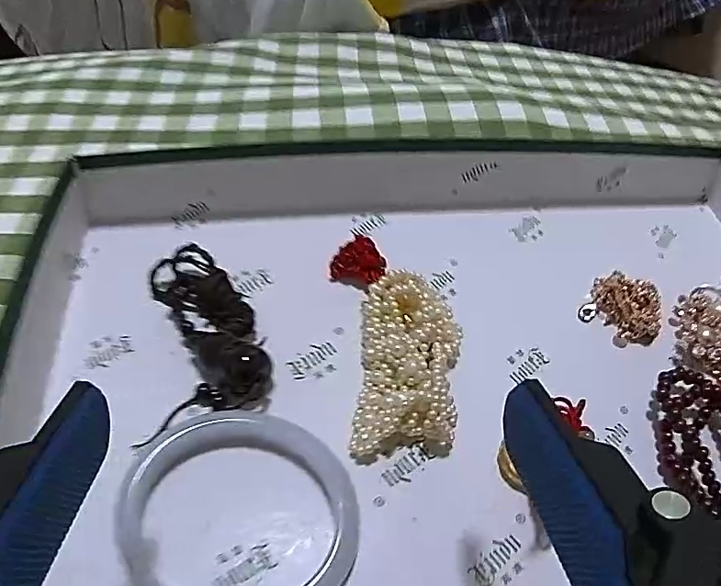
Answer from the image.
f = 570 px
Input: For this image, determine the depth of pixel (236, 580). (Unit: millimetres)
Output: 140
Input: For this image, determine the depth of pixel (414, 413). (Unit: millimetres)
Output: 176
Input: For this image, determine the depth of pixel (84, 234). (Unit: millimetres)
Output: 224
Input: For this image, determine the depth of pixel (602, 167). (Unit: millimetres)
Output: 254
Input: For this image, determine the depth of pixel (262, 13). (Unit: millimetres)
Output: 433
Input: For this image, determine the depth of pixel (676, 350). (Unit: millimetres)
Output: 209
